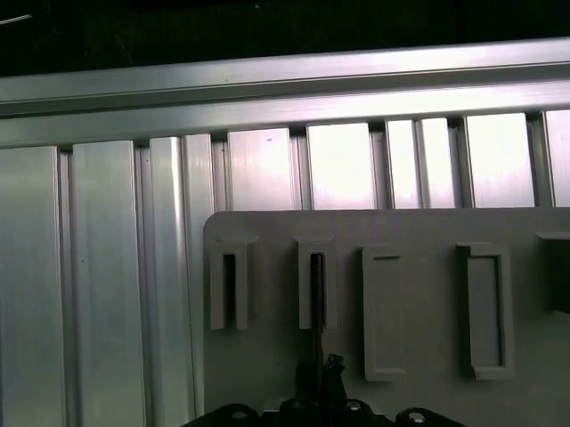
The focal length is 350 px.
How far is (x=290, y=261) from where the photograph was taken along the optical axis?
166 mm

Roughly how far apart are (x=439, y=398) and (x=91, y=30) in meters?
1.141

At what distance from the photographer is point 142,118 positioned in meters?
0.173

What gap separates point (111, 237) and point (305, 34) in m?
0.937

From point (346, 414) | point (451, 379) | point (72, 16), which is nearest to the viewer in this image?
point (346, 414)

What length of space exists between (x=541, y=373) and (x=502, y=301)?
47 millimetres

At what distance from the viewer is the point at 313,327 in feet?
0.478

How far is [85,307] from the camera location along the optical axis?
0.171 metres

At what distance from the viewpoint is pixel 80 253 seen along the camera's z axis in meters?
0.172

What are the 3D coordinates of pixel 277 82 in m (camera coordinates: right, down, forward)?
(-0.003, -0.067, 0.174)

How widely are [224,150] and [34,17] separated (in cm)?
111.7

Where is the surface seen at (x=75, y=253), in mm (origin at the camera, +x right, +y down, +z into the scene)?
(-102, 17, 172)

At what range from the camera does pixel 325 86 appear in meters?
0.175

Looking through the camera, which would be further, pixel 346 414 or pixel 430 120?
pixel 430 120

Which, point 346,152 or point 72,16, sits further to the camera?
point 72,16

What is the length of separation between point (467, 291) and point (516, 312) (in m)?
0.032

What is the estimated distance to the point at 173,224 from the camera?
172mm

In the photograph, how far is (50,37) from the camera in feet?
3.077

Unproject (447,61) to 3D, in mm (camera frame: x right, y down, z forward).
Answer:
(82, -78, 175)

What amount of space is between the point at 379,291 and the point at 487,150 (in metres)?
0.090

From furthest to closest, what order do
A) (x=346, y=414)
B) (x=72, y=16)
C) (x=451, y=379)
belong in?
(x=72, y=16) → (x=451, y=379) → (x=346, y=414)

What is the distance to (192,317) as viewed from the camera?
0.559ft

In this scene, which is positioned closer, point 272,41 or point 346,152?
point 346,152
